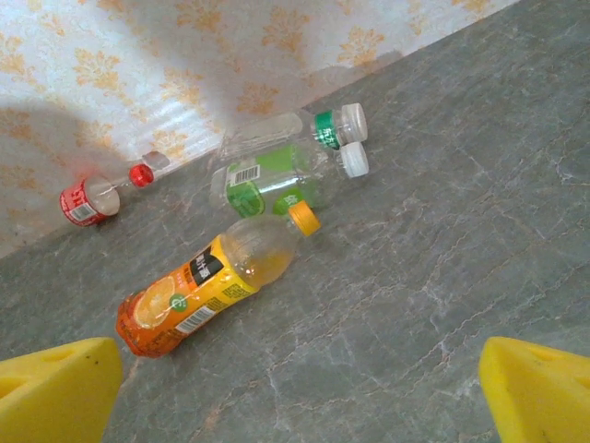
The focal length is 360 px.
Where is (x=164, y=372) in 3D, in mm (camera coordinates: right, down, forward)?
(-129, 148, 344)

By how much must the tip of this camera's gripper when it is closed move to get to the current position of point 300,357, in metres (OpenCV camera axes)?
(0.001, 0.079, 0.203)

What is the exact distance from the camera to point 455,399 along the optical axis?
0.24 metres

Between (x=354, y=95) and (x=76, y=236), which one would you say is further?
(x=76, y=236)

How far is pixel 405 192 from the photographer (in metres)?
0.34

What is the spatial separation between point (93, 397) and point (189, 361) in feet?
0.92

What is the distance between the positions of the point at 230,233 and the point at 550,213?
0.851 feet

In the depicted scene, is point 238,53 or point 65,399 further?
point 238,53

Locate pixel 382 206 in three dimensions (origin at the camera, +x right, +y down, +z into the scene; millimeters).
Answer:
(79, -12, 343)

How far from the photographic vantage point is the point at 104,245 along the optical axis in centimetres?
50.2

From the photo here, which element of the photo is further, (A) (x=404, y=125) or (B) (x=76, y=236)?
(B) (x=76, y=236)

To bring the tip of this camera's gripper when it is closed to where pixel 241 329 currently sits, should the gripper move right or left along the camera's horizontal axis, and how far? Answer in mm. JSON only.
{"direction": "left", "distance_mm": 53}

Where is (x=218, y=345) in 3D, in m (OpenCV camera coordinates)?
(-0.074, 0.118, 0.335)

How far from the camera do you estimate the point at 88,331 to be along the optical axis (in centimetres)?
41.9

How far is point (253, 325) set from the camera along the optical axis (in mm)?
331

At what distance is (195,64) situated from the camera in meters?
0.42

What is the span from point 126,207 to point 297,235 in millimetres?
326

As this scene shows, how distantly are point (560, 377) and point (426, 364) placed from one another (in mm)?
203

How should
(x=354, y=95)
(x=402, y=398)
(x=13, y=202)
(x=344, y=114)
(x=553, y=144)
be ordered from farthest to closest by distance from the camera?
(x=13, y=202) > (x=354, y=95) > (x=344, y=114) > (x=553, y=144) > (x=402, y=398)

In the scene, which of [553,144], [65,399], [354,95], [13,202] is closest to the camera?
[65,399]

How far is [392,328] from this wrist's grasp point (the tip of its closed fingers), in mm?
204

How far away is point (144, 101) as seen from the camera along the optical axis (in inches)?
17.75

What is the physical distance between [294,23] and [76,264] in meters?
0.43

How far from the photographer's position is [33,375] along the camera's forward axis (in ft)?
0.23

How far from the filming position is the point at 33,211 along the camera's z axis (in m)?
0.56

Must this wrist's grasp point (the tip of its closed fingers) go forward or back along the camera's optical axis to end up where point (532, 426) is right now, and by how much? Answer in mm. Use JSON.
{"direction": "back", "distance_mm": 19}

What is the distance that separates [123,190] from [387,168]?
0.40 m
